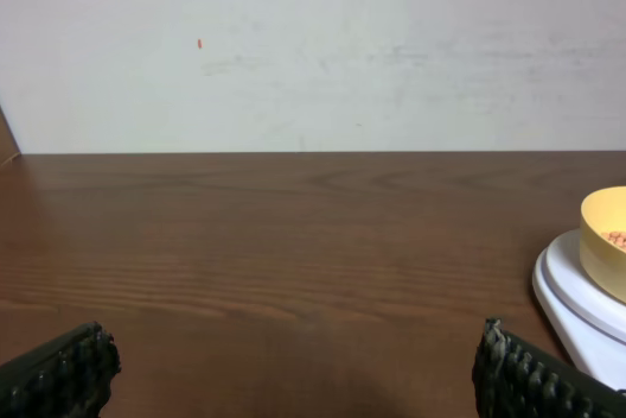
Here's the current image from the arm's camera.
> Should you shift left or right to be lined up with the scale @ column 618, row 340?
right
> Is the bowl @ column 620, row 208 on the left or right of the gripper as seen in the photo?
right
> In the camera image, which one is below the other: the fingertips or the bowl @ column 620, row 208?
the fingertips
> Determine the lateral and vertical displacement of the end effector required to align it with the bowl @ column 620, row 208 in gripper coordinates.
right: 26.2 cm, then down: 6.0 cm
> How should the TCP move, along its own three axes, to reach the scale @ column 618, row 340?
right: 21.4 cm, then down: 11.6 cm, then forward: 12.2 cm
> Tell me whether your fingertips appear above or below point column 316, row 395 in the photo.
above
